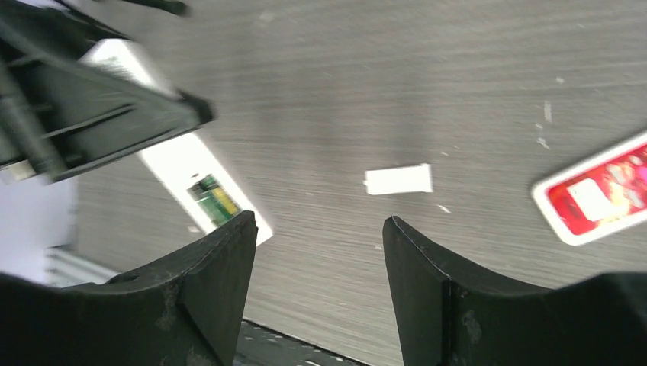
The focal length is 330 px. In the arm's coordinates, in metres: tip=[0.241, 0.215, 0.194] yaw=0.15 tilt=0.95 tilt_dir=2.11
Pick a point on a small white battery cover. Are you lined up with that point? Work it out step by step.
Small white battery cover: at (399, 180)
Going straight down, the gripper lands at: (413, 196)
Offset right in the image ~ -0.013 m
Offset up in the image ~ 0.015 m
Image right, in the arm's axes = (cos(yaw), sin(yaw)) = (cos(0.15), sin(0.15)) = (0.989, 0.149)
Image up, in the arm's axes = (-sin(yaw), cos(yaw)) = (-0.149, 0.989)
Move = offset right * image right + offset up * image up = -0.013 * (0.989, 0.149) + 0.015 * (-0.149, 0.989) = (-0.015, 0.013) m
Target = tip + move = (0.241, 0.215) + (-0.015, 0.013) = (0.226, 0.228) m
Length of the move = sqrt((-0.015)**2 + 0.013**2) = 0.01985 m
Lined up (within 0.02 m)? 0.01985 < 0.02, so yes
